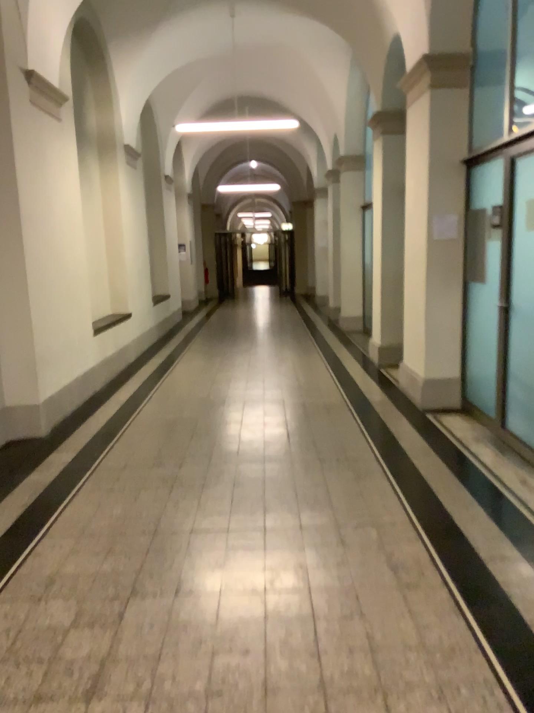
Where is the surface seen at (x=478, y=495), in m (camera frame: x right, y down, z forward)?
(1.25, 0.86, 3.46)

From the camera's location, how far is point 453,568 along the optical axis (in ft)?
8.92

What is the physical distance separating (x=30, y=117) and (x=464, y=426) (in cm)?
438

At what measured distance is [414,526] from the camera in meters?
3.12

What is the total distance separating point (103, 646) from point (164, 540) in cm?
81

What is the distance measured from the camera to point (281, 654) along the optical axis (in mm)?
2184

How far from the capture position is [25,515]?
11.3 feet

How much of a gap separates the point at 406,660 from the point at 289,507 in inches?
53.0

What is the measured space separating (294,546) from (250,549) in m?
0.22

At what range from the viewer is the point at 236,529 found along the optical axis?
10.4 ft

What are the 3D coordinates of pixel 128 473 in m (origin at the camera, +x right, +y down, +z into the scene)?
(-0.93, 0.84, 3.97)

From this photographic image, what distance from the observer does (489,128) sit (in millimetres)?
4414

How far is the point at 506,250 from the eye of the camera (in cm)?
430

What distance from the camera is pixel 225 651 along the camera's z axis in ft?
7.25

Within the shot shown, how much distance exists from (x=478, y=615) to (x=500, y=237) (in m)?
2.87

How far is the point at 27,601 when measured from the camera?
2559 mm

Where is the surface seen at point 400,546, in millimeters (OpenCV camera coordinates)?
(671, 981, 2932)
